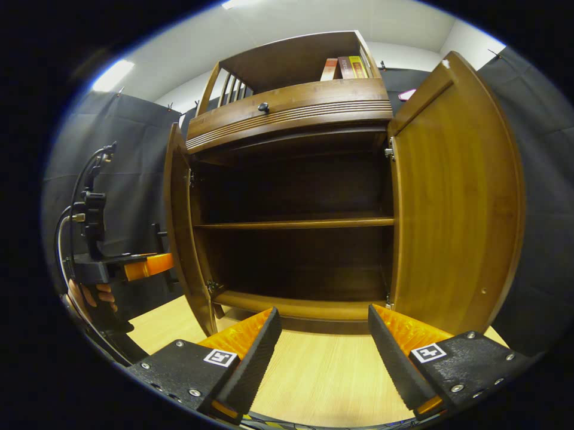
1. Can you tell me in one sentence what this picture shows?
A fisheye view from a gripper shows a brown wooden cabinet with both doors open and empty shelves inside, with a few books in the open space on top and another robotic device off to the left.
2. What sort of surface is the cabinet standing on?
A light wood-look surface
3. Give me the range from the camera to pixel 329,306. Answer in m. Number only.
0.484
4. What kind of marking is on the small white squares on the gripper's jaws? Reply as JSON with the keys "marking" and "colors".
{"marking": "square printed tags, like fiducial markers", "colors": ["black", "white"]}
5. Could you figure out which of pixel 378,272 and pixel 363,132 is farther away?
pixel 378,272
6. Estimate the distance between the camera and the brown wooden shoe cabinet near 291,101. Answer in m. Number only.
0.383
